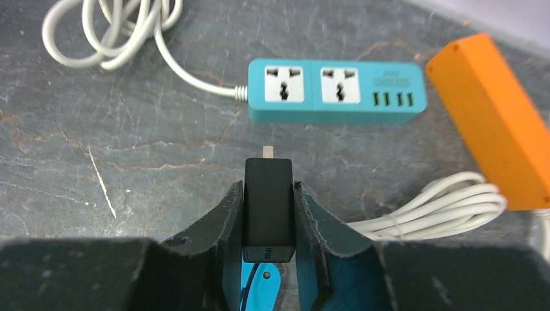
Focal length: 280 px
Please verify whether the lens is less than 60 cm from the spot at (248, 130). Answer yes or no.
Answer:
yes
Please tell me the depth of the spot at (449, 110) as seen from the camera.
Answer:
27.7 cm
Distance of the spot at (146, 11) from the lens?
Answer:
24.8 cm
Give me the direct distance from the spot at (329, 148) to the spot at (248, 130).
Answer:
7.8 cm
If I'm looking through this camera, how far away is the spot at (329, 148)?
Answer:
26.3 cm
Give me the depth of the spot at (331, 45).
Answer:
29.0 cm
